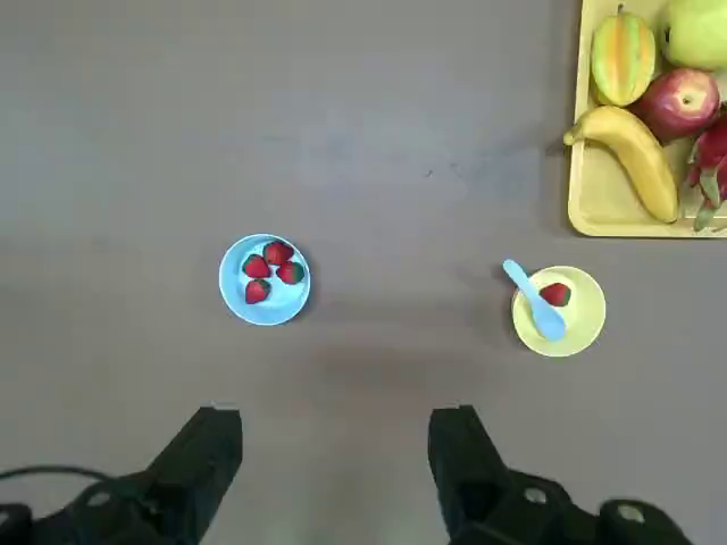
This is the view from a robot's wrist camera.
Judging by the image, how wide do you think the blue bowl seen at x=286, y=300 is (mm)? about 118 millimetres
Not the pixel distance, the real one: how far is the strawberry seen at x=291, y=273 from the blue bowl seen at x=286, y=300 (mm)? about 48 millimetres
